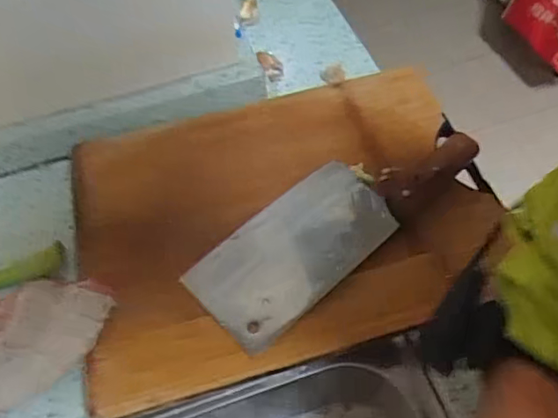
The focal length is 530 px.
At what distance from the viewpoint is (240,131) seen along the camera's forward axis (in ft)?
1.86

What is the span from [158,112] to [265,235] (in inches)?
8.07

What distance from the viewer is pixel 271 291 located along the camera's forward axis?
460mm

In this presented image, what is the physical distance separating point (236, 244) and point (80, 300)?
0.14 metres

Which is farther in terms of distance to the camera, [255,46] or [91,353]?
[255,46]

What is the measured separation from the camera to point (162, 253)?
495 mm

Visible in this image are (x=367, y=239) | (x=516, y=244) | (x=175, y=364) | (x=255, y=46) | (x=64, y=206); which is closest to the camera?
(x=516, y=244)

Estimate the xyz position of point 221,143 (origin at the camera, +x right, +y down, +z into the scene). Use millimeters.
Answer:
(-60, -69, 555)

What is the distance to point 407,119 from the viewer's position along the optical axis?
56.3 centimetres

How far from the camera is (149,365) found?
17.12 inches

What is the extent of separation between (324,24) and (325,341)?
42.9 cm

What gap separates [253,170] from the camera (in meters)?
0.54

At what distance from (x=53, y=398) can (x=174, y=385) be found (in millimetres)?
103

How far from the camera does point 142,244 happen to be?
497 millimetres

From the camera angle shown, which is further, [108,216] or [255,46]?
[255,46]

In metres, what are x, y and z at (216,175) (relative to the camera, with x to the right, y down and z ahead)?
(-0.063, -0.034, 0.537)

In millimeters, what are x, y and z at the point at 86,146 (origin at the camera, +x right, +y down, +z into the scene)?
(-203, -66, 565)

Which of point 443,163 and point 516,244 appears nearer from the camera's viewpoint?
point 516,244

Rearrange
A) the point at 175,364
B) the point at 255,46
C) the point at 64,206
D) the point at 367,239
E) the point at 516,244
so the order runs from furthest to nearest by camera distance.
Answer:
the point at 255,46 > the point at 64,206 > the point at 367,239 > the point at 175,364 > the point at 516,244

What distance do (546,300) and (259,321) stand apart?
228mm

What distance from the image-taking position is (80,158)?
565mm

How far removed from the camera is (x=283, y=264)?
18.59 inches

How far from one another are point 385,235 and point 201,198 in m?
0.18
